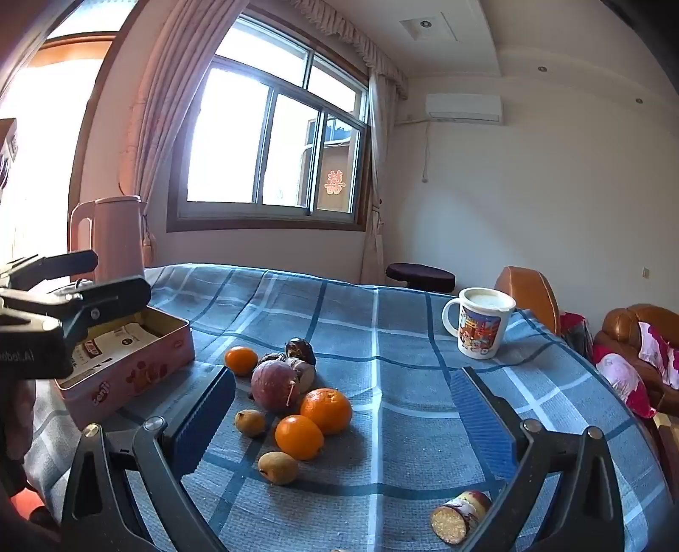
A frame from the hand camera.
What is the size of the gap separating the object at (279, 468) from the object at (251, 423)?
4 cm
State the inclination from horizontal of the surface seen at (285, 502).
0 degrees
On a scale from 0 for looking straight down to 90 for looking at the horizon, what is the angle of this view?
77 degrees
